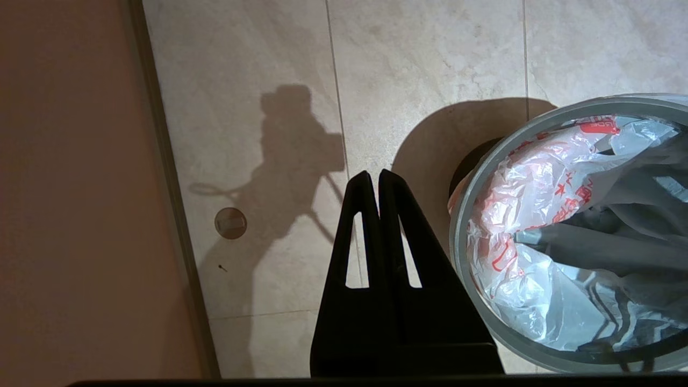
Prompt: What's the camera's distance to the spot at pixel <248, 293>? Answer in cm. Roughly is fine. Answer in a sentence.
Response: In this image, the depth of the spot at pixel <248, 293> is roughly 67 cm.

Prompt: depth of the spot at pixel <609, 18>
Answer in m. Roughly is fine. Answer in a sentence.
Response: Seen from the camera, the spot at pixel <609, 18> lies at a depth of 0.56 m.

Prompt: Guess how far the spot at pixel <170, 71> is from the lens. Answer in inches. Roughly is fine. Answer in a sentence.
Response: The spot at pixel <170, 71> is at a depth of 24 in.

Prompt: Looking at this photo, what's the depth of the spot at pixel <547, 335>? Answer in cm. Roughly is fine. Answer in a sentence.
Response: The camera sees the spot at pixel <547, 335> at a depth of 36 cm.

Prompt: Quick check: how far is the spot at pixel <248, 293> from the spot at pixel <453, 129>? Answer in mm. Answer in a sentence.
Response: The spot at pixel <453, 129> lies at a distance from the spot at pixel <248, 293> of about 487 mm.

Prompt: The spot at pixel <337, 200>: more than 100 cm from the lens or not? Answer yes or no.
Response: no

